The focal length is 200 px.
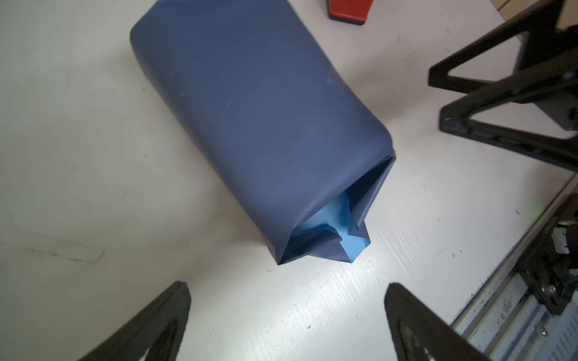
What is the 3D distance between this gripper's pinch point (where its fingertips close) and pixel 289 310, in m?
0.129

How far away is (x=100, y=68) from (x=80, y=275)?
195 millimetres

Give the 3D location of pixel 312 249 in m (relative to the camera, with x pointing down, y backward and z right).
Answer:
(0.055, -0.171, 0.020)

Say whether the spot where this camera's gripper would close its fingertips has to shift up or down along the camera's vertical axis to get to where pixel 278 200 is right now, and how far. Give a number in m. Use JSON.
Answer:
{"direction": "up", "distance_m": 0.037}

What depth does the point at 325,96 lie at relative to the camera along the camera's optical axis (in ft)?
0.557

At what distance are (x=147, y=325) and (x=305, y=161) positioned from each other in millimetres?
122

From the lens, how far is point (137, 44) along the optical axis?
166mm

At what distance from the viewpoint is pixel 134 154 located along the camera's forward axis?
0.202 meters

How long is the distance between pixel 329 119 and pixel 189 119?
115 millimetres

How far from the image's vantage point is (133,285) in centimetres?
17.8

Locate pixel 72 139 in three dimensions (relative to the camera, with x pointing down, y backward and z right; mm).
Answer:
(-37, -193, -209)

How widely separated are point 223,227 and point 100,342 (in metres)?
0.126

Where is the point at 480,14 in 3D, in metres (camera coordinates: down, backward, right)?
(-0.313, -0.404, 0.388)

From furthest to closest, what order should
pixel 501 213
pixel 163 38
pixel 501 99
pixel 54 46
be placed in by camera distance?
pixel 501 213 > pixel 54 46 > pixel 163 38 > pixel 501 99

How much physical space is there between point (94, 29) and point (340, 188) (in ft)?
1.023

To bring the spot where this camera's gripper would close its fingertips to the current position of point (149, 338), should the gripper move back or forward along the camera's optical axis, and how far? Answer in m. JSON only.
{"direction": "back", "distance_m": 0.025}

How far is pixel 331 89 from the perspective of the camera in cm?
17.3

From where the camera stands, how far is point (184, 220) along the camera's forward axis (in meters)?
0.199

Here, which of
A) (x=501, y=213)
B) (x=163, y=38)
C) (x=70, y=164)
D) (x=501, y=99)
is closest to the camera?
(x=501, y=99)

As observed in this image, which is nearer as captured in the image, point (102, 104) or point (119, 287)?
point (119, 287)

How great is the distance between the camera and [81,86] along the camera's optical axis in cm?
20.6

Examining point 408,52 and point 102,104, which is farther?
point 408,52

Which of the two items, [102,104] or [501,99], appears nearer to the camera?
[501,99]

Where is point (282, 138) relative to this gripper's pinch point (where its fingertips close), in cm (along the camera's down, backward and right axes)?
(-8.1, -6.2, -0.4)

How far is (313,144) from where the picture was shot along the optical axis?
6.24 inches

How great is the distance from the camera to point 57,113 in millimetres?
196

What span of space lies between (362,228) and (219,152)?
178 millimetres
